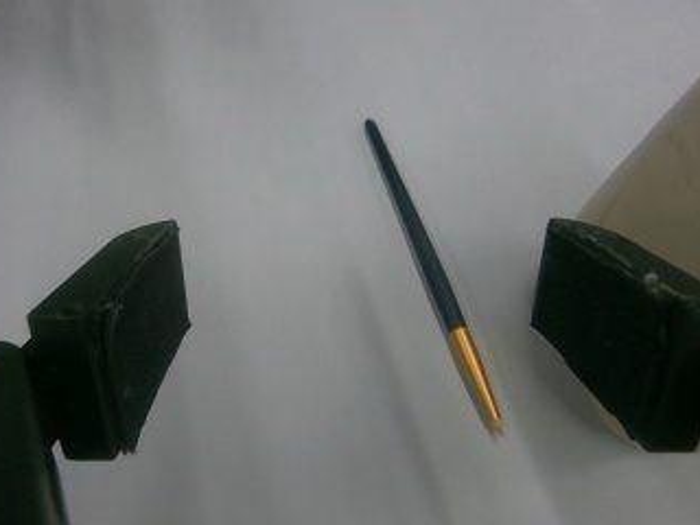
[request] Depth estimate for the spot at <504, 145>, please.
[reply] about 0.232 m
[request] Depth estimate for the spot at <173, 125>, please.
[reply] about 0.232 m
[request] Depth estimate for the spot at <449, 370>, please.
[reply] about 0.182 m
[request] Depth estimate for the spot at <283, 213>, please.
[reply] about 0.211 m
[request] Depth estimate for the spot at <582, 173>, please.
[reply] about 0.225 m
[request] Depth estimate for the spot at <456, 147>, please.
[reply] about 0.230 m
